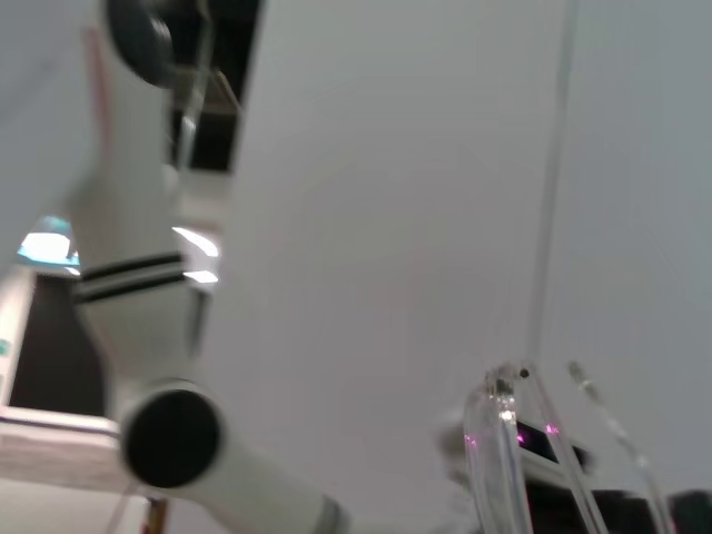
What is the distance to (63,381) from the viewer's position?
179.65 inches

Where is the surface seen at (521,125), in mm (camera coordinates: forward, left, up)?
(812, -189, 173)

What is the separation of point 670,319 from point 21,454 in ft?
15.549

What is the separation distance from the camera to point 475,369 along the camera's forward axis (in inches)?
29.93

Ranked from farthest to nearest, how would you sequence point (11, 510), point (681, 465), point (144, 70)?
1. point (11, 510)
2. point (681, 465)
3. point (144, 70)

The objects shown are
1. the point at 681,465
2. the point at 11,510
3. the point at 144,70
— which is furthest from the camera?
the point at 11,510

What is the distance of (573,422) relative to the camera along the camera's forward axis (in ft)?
2.419

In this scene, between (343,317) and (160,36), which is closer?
(160,36)

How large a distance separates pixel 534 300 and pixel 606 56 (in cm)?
31.3

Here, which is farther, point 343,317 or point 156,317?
point 343,317

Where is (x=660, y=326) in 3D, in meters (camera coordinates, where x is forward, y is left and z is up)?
(0.741, -0.323, -0.063)

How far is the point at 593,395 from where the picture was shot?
73.9cm

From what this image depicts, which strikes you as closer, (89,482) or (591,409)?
(591,409)

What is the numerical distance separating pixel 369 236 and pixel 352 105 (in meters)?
0.174

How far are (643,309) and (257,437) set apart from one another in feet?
1.499

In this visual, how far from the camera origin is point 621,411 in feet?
2.403

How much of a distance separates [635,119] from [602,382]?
1.010ft

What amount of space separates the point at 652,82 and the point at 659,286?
24.5 cm

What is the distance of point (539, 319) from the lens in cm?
76.0

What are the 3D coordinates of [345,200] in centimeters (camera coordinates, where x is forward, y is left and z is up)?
(82.1, 2.2, 8.3)

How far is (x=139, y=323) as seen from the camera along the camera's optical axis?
1.355 feet

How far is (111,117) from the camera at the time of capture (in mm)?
395

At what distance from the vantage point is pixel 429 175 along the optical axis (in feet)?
2.669
